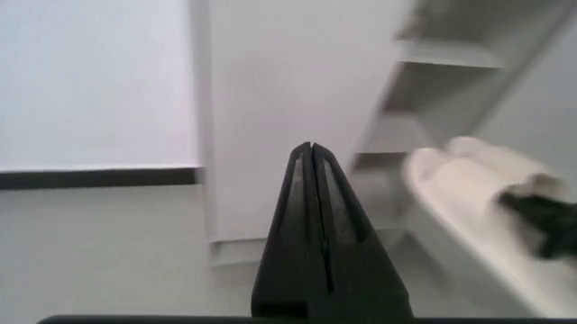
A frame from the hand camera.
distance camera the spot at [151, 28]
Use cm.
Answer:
About 44.4cm.
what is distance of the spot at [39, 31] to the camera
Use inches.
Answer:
Estimated at 16.3in.
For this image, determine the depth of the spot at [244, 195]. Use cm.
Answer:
Estimated at 38.5cm.
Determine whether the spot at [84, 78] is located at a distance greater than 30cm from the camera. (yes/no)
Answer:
yes
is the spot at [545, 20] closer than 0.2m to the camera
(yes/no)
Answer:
no
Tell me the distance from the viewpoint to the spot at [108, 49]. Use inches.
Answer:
Around 17.7in.
